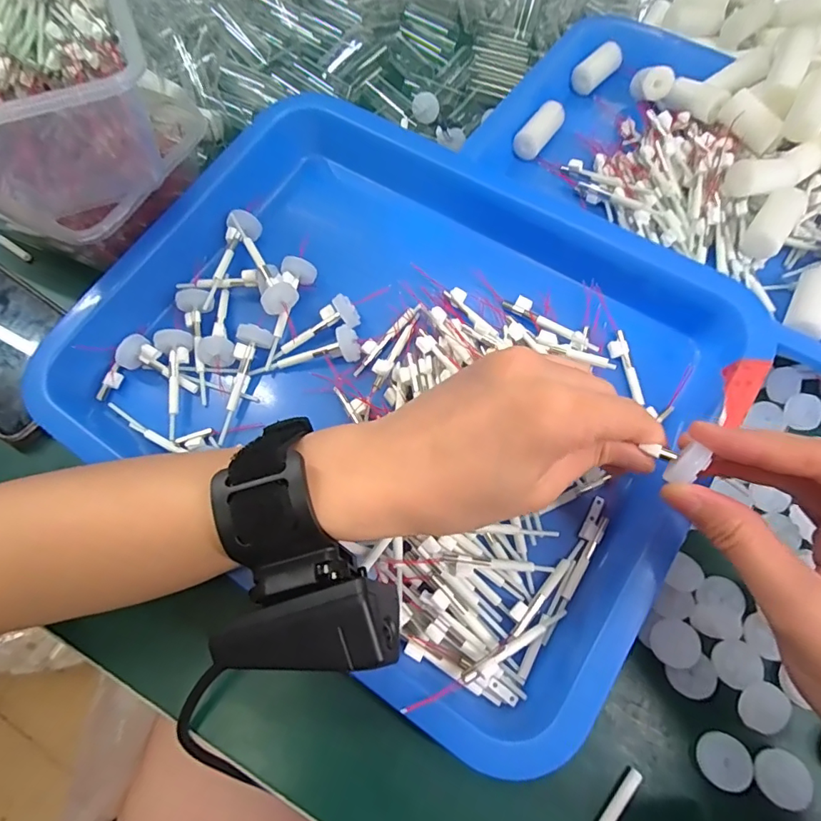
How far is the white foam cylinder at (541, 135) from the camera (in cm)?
33.4
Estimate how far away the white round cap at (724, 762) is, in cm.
21.1
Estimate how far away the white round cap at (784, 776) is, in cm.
21.0
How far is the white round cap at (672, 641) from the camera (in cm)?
22.4
